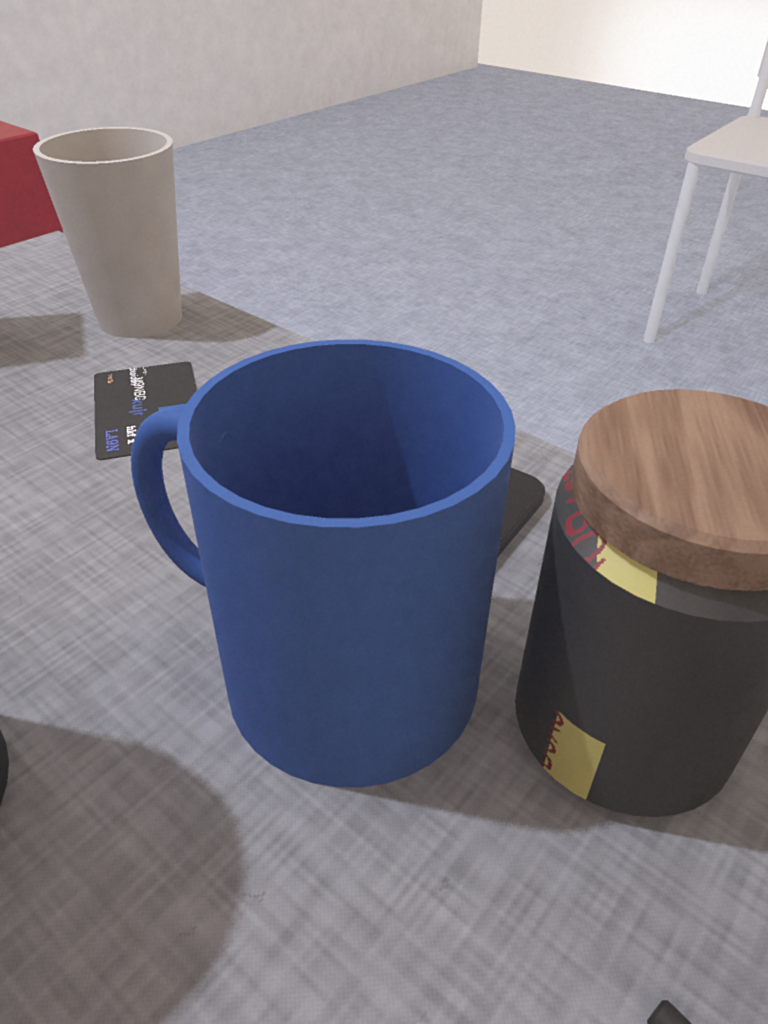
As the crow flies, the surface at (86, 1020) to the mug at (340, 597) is 123 mm.
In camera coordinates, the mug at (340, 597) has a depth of 182 mm.
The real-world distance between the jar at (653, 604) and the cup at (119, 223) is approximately 362 mm.
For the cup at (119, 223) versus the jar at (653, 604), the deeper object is the cup.
